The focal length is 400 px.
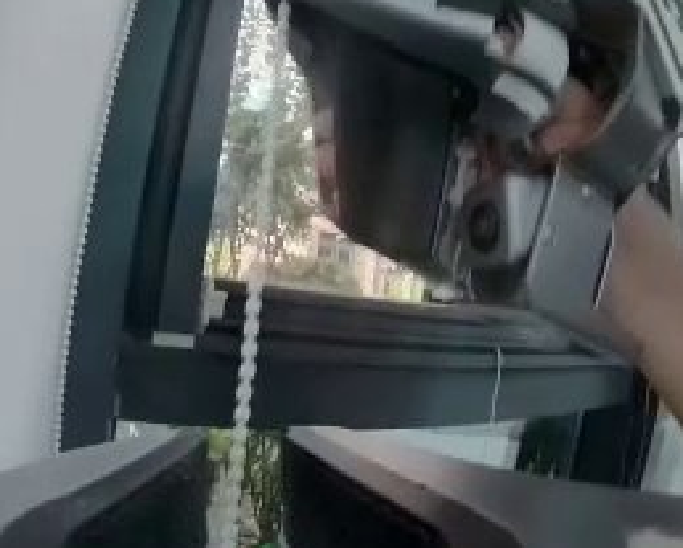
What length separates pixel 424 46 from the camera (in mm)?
121

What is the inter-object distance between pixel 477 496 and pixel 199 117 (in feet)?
0.972

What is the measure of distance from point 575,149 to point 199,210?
242 mm

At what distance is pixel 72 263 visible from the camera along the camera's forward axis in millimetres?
205

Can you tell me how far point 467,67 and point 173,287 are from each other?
0.777ft

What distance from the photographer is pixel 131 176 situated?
0.223 metres

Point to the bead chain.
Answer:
(244,366)

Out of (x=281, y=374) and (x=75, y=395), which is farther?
(x=281, y=374)

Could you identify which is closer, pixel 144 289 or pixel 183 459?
pixel 183 459

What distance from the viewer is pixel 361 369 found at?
1.164 feet

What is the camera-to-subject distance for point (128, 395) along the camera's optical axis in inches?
10.51

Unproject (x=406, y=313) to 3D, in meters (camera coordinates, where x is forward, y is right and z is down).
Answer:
(0.375, 0.059, 0.036)

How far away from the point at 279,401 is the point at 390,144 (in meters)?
0.240

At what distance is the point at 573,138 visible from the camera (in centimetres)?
12.9

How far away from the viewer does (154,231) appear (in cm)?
26.9

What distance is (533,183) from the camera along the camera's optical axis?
0.127 metres

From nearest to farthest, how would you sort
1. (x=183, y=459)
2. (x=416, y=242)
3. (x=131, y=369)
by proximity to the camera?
(x=183, y=459) → (x=416, y=242) → (x=131, y=369)

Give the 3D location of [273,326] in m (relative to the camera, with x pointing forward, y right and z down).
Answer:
(0.315, -0.053, 0.043)
